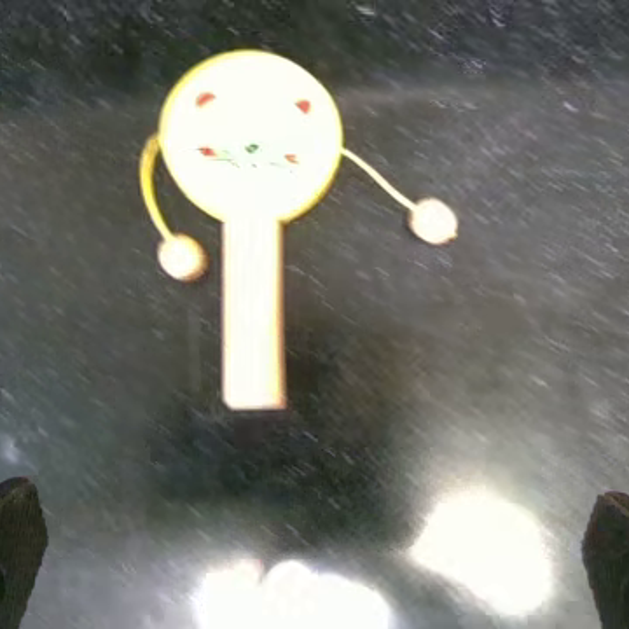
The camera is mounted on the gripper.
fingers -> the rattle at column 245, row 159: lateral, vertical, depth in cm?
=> Left by 2.2 cm, up by 3.7 cm, forward by 9.1 cm.
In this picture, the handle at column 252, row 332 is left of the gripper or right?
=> Left.
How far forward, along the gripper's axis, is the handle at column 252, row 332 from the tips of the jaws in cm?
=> 6.6 cm.
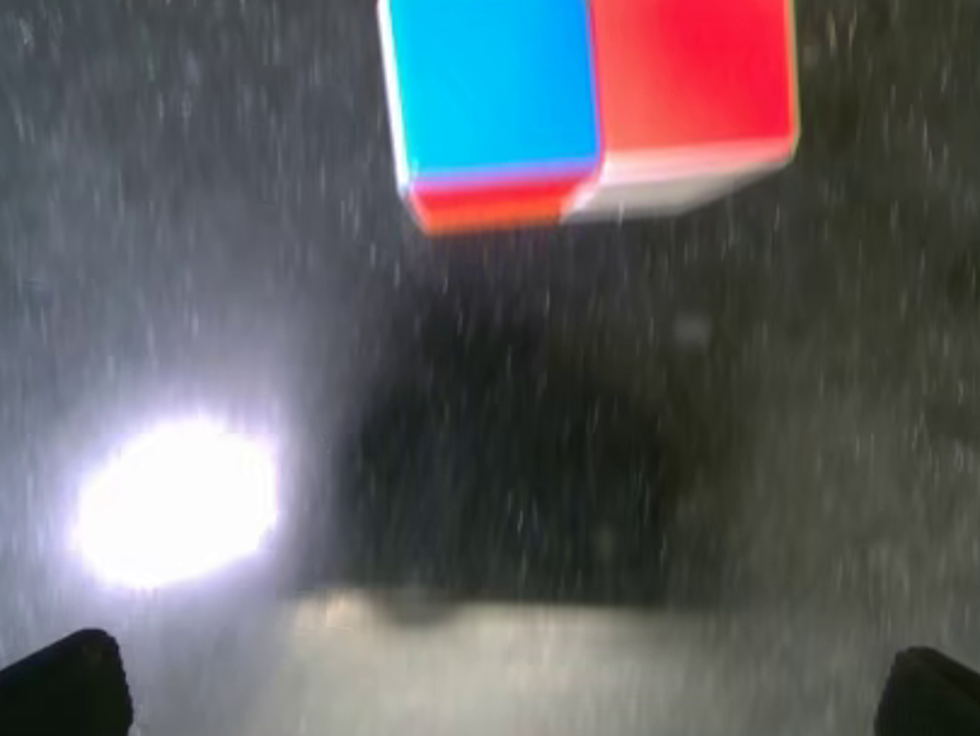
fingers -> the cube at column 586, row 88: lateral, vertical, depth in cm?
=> Right by 0.9 cm, up by 6.3 cm, forward by 3.2 cm.
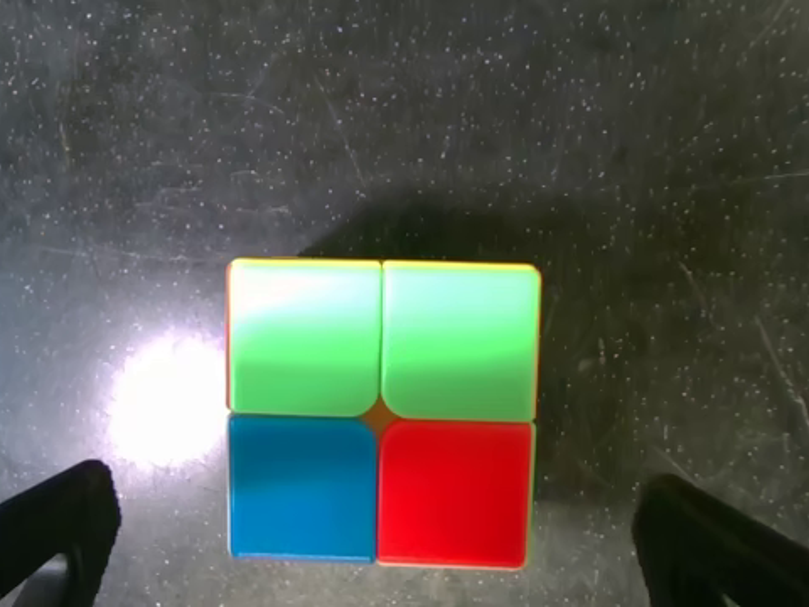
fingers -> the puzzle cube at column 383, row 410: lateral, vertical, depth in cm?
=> Right by 0.1 cm, up by 1.7 cm, back by 0.1 cm.
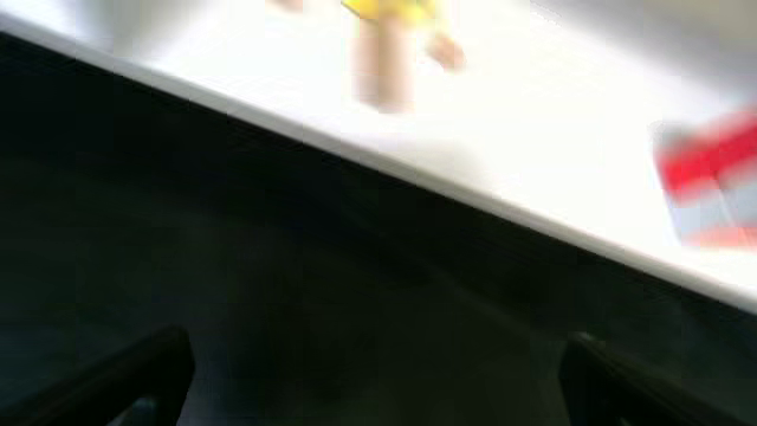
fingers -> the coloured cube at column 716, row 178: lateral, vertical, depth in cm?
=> Right by 15.7 cm, up by 0.4 cm, forward by 9.7 cm.
